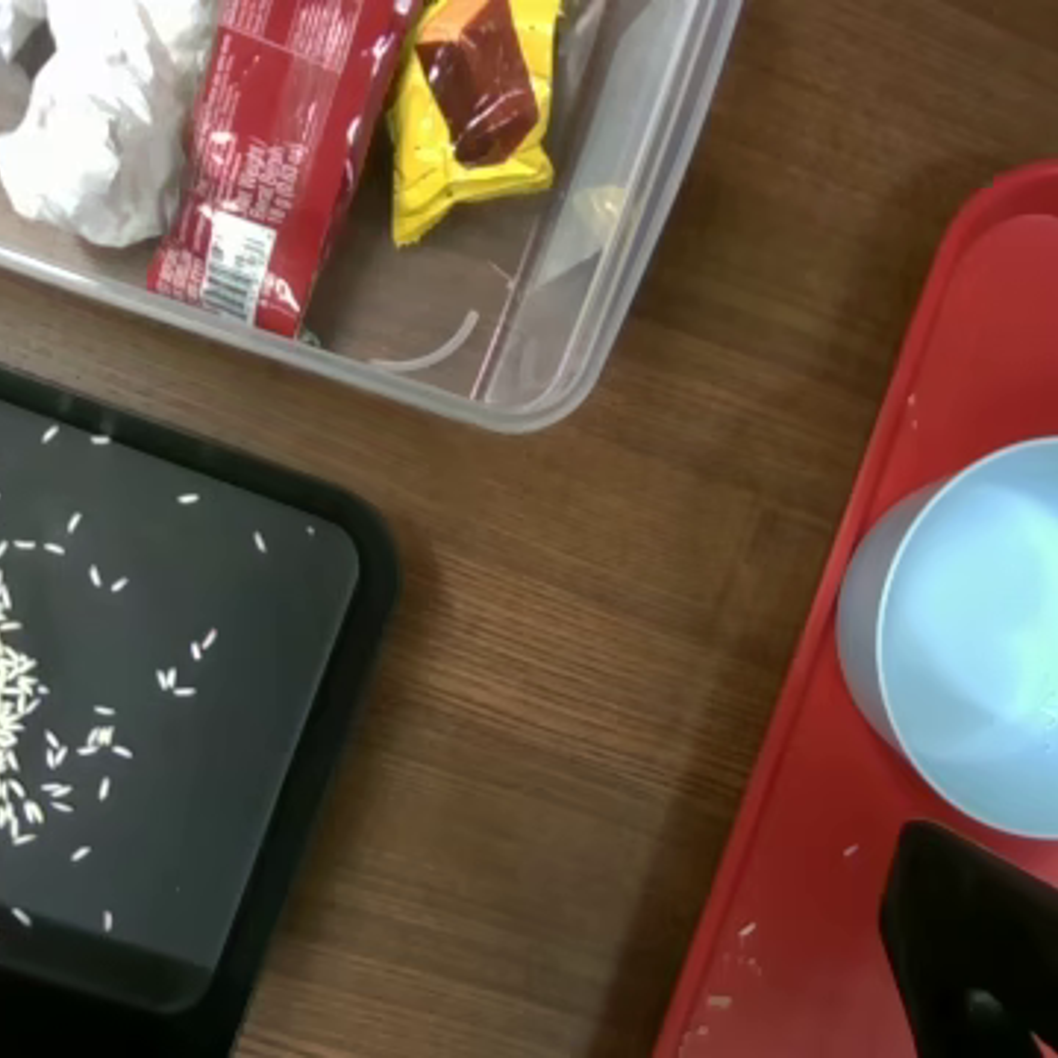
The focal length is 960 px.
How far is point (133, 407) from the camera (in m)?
0.295
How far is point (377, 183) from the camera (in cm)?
29.9
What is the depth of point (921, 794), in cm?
32.4
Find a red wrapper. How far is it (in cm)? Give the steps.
Location: (307, 54)
Edge pixels: (195, 115), (356, 171)
Size in the image = √((356 − 195)² + (171 − 115)²) = 170 px
Real size ≈ 4.5 cm
Depth = focal length × real size ÷ size in the image = 960 × 4.5 ÷ 170 = 25.4 cm
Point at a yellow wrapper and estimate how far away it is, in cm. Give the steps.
Location: (471, 107)
Edge pixels: (389, 118), (544, 126)
Size in the image = √((544 − 389)² + (126 − 118)²) = 155 px
Real size ≈ 4.5 cm
Depth = focal length × real size ÷ size in the image = 960 × 4.5 ÷ 155 = 27.9 cm
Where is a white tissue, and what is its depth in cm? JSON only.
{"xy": [86, 160], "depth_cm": 23.3}
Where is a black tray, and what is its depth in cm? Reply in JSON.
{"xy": [72, 994], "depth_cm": 29.3}
